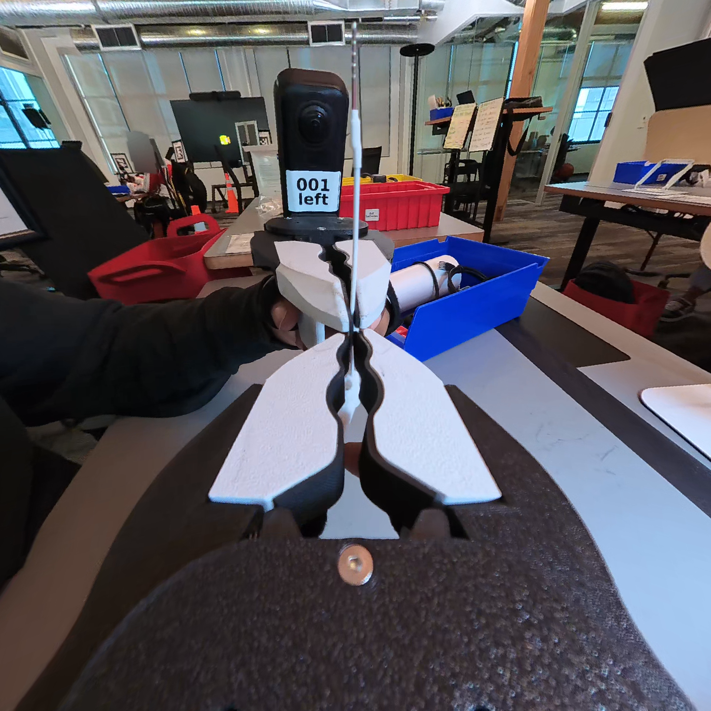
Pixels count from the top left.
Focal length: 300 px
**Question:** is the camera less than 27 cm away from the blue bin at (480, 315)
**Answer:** No

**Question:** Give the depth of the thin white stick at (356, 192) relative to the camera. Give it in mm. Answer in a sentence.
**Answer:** Relative to the camera, the thin white stick at (356, 192) sits at a depth of 130 mm.

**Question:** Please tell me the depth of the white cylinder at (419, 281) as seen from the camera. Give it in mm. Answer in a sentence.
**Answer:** The camera is separated from the white cylinder at (419, 281) by 521 mm.

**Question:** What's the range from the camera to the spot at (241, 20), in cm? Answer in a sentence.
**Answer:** The spot at (241, 20) lies at roughly 435.2 cm from the camera.

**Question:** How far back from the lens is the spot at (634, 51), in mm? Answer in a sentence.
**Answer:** Relative to the camera, the spot at (634, 51) sits at a depth of 3414 mm.

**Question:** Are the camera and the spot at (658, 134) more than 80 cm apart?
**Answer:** Yes

